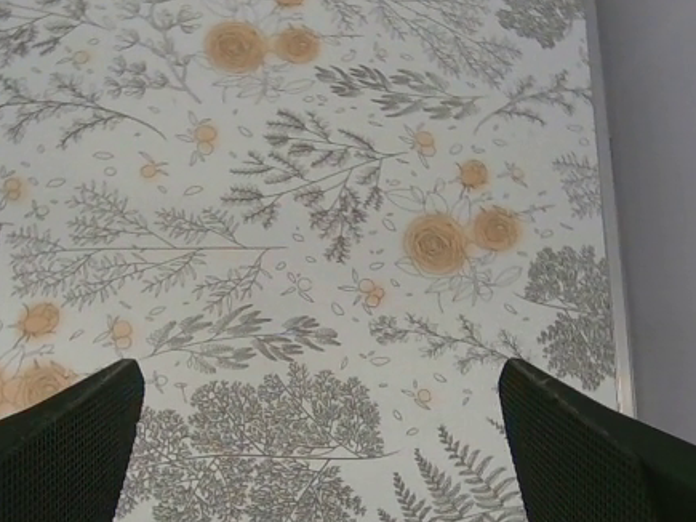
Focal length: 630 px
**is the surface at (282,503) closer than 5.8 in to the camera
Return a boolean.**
false

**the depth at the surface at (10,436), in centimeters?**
9.2 cm

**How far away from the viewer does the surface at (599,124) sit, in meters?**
0.436 m

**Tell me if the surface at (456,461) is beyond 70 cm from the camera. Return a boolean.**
false

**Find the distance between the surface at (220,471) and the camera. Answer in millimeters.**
329 mm

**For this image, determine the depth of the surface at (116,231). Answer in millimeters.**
362 mm

